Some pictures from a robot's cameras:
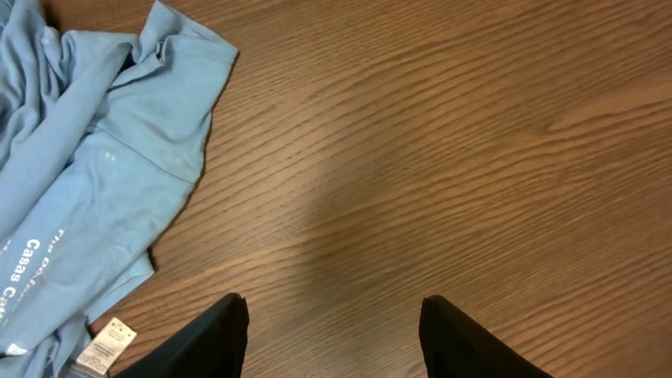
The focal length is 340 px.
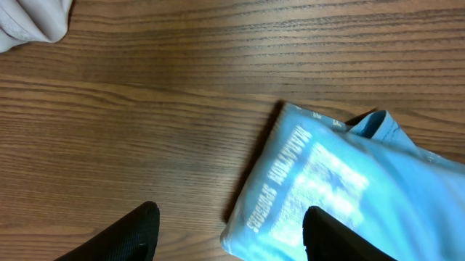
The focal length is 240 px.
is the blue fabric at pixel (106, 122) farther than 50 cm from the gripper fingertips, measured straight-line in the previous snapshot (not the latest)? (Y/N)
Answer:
N
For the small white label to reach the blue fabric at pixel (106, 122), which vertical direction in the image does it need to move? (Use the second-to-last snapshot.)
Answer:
up
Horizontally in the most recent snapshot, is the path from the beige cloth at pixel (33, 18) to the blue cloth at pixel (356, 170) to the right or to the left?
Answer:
right
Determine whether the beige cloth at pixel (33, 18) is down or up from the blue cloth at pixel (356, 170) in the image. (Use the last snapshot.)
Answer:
up
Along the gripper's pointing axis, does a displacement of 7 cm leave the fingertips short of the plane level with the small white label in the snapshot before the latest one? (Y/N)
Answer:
Y
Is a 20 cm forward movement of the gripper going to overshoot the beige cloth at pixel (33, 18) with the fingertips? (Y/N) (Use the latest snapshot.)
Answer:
Y
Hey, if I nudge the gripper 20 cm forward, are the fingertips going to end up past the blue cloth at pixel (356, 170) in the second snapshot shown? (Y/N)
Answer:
Y
